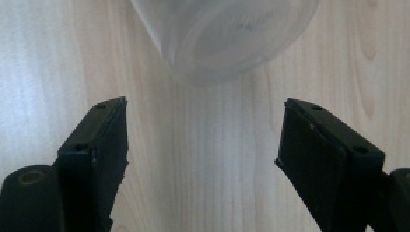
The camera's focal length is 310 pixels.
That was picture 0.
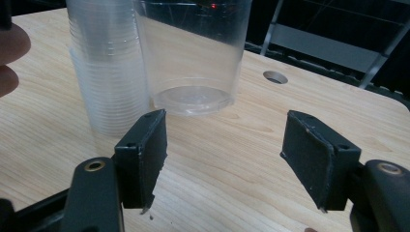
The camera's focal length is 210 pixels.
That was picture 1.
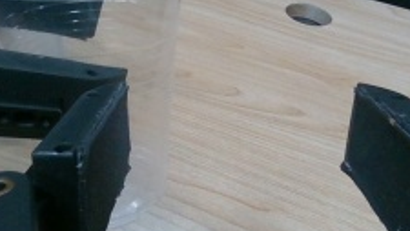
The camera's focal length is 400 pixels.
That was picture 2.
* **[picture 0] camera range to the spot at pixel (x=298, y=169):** 9.6 centimetres.
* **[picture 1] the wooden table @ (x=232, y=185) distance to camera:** 21.6 centimetres.
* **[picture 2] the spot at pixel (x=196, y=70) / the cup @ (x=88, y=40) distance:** 19.9 centimetres.
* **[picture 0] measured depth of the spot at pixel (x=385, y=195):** 7.3 centimetres.
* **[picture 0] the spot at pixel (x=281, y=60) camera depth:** 24.4 centimetres.
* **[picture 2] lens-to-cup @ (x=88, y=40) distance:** 12.5 centimetres.
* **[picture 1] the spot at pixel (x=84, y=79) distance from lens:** 19.7 centimetres.
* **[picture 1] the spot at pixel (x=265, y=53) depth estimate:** 170.5 centimetres.
